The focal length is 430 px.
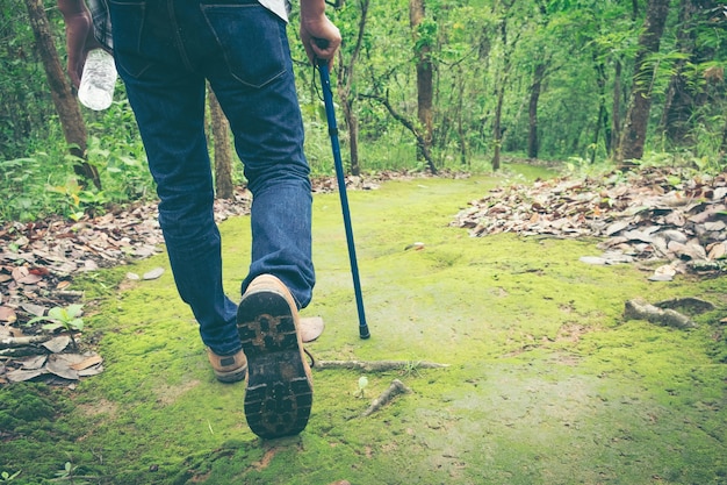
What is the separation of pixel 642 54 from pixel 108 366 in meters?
5.70

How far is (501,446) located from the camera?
1133mm

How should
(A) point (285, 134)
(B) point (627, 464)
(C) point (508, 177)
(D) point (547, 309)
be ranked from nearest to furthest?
1. (B) point (627, 464)
2. (A) point (285, 134)
3. (D) point (547, 309)
4. (C) point (508, 177)

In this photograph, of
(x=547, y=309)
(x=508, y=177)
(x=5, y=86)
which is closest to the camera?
(x=547, y=309)

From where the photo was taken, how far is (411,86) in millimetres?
15406

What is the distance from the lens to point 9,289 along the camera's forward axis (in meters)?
2.35

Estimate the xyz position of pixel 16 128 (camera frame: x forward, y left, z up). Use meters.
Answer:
(8.67, 6.97, 2.29)

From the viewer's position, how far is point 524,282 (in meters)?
2.21

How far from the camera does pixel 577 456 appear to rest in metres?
1.07

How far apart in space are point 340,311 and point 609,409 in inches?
51.8

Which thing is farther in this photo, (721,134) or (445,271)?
(721,134)

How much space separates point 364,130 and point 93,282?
8282 mm

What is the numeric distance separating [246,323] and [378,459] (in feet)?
1.65

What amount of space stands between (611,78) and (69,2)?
20221mm

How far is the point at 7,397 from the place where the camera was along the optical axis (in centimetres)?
149

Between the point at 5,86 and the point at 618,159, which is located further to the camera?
the point at 5,86

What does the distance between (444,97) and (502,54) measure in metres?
2.01

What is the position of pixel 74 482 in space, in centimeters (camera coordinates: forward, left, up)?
(116, 78, -64)

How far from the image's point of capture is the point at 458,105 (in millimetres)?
11336

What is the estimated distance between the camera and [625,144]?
474cm

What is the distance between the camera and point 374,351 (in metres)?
1.78

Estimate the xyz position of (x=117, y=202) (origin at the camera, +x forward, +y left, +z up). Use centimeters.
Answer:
(477, 272, 44)

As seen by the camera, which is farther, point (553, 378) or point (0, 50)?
point (0, 50)
